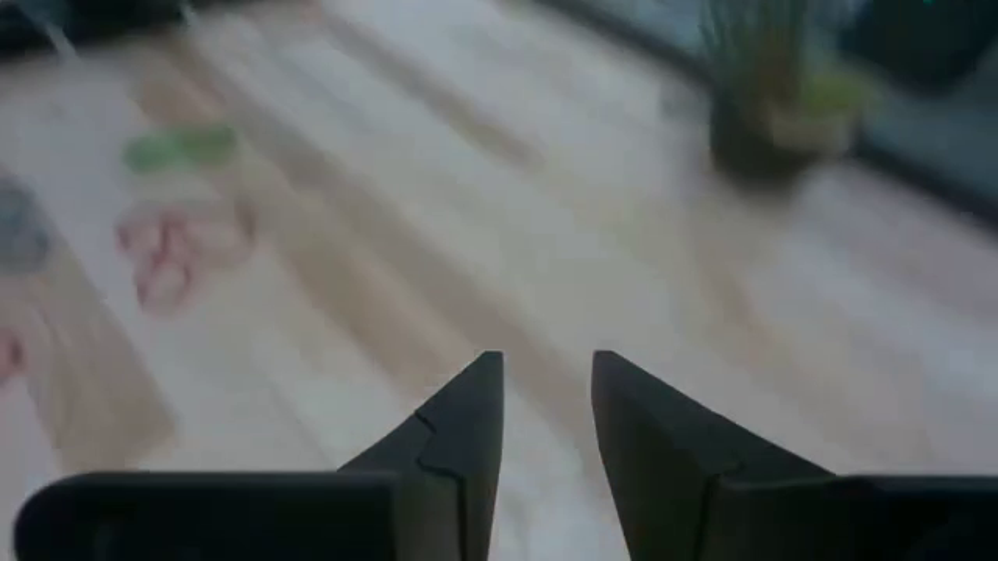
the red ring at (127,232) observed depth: 319mm
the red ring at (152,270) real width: 34mm
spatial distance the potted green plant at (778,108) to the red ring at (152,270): 413mm
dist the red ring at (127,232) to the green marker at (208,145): 92mm
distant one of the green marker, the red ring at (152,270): The green marker
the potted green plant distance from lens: 340mm
